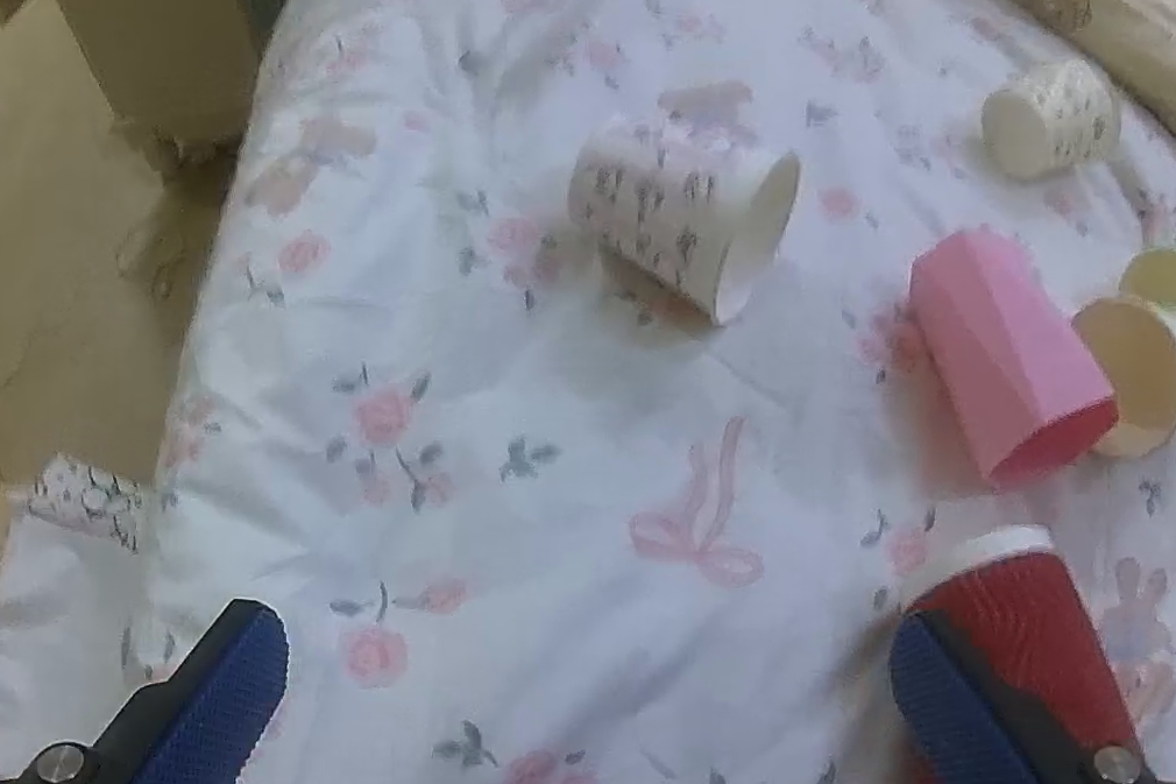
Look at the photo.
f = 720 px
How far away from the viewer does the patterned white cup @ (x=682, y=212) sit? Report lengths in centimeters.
About 24.3 cm
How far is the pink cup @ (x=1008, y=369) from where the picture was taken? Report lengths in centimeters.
About 23.1 cm
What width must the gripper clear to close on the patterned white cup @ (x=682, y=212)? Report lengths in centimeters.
About 6.3 cm
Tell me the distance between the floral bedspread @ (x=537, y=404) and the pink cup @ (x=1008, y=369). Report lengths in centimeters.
About 17.5 cm
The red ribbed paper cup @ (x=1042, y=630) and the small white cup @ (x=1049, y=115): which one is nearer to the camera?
The red ribbed paper cup
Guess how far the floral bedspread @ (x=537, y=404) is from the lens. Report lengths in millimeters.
About 261 mm
